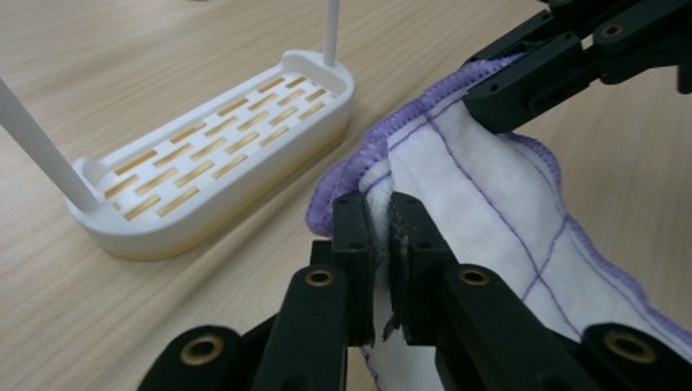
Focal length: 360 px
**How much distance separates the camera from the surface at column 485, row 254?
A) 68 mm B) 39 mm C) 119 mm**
C

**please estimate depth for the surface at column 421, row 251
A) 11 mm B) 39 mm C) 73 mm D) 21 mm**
C

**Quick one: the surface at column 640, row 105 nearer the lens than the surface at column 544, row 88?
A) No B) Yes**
A

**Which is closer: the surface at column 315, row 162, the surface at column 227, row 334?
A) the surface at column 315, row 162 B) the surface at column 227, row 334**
B

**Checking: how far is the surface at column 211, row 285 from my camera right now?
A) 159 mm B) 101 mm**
A

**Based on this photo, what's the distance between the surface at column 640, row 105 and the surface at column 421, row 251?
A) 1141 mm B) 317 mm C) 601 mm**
B

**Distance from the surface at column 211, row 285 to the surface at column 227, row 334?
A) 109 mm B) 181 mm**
A

